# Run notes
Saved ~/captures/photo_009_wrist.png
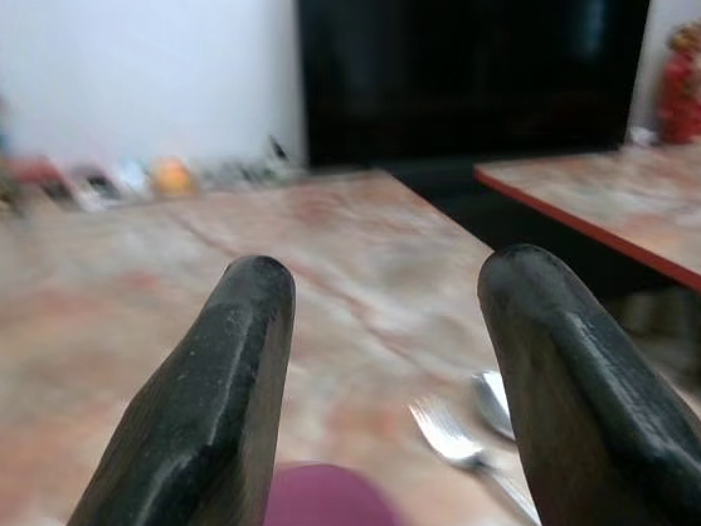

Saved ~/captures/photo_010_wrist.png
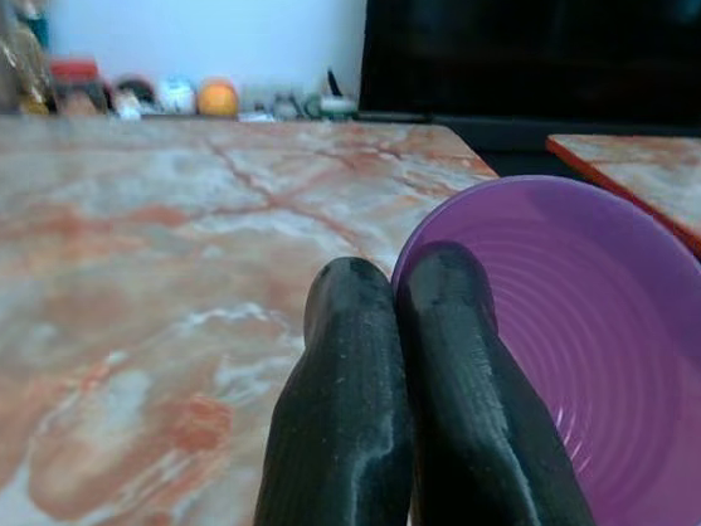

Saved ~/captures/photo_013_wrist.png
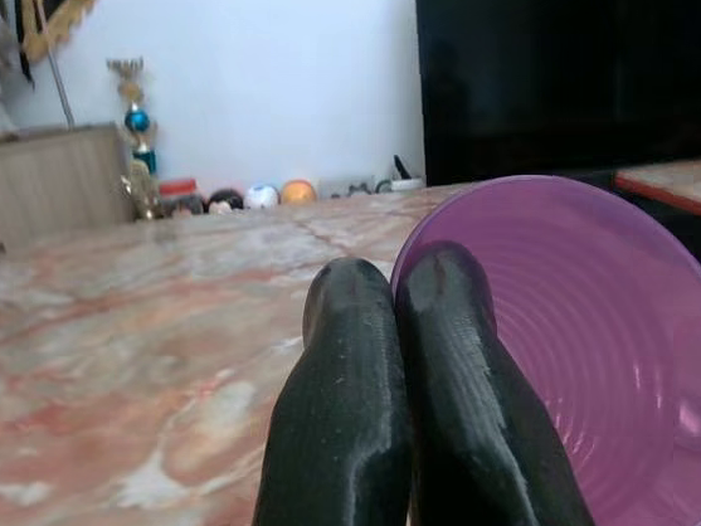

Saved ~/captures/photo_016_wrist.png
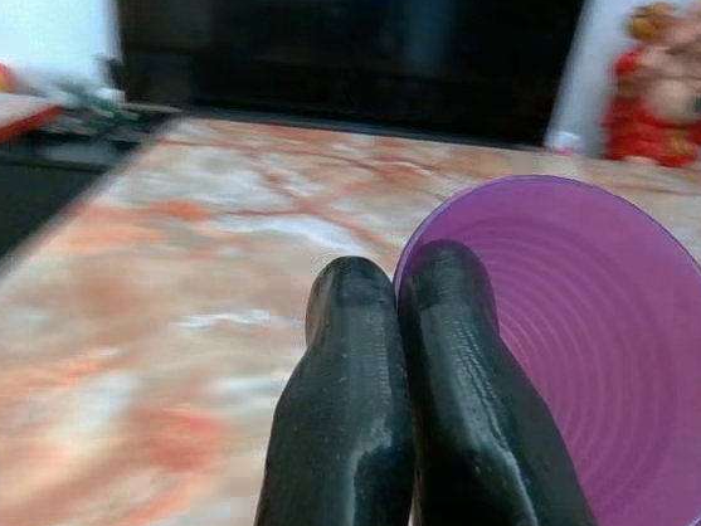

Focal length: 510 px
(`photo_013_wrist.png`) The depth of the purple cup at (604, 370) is 129 millimeters.
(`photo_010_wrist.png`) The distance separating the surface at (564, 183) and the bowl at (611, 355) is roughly 45 millimeters.
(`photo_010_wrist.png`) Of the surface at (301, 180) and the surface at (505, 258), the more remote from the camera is the surface at (301, 180).
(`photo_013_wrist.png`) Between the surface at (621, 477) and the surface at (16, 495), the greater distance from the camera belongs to the surface at (16, 495).
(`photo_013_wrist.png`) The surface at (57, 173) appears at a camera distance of 1123 millimeters.
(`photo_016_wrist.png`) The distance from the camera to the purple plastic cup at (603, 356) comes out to 129 millimeters.
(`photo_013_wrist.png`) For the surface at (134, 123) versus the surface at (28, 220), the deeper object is the surface at (134, 123).
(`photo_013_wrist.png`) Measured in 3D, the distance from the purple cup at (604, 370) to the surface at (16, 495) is 323 millimeters.
